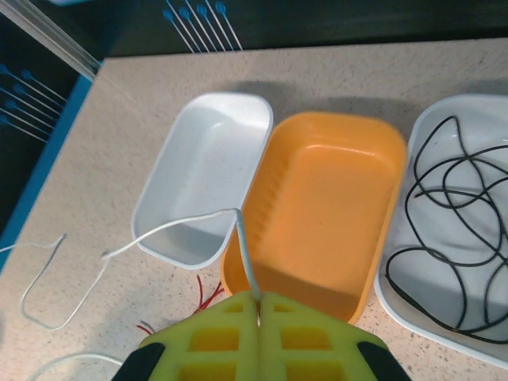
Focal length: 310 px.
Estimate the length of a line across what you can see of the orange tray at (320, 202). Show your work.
Actual span ≈ 16.1 cm
Edge pixels: (250, 186), (387, 228)
Apparent span = √((387 − 250)² + (228 − 186)²) = 143 px
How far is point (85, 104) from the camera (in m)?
0.689
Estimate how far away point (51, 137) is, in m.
0.713
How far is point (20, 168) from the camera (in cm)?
67.2
